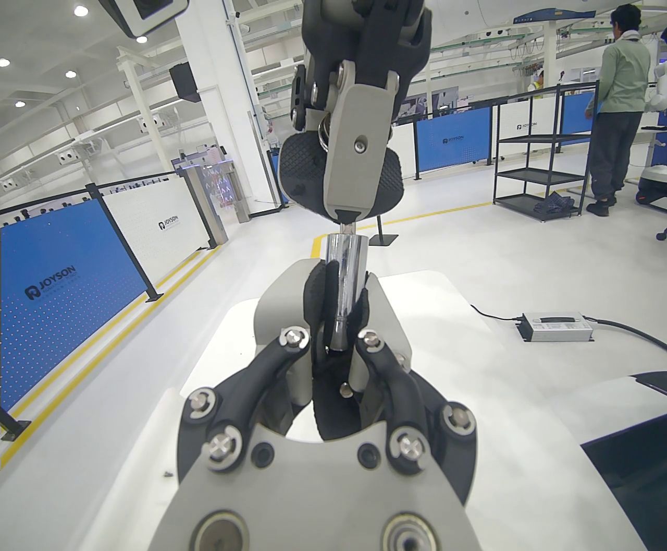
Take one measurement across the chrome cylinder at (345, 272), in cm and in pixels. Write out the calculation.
Actual size: about 5.4 cm
Edges: (340, 351), (349, 226)
Size in pixels = sqrt((349 - 340)^2 + (351 - 226)^2) = 125 px
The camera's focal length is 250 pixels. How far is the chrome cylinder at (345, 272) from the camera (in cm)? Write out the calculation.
Distance from the camera = focal length * actual size / size in pixels = 250 * 5.4 / 125 = 10.8 cm
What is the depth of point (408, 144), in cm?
459.8
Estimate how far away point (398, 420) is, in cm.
6.5
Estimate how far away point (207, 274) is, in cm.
291.9
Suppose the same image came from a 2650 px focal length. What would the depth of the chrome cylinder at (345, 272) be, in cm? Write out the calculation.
Distance from the camera = focal length * actual size / size in pixels = 2650 * 5.4 / 125 = 114.5 cm
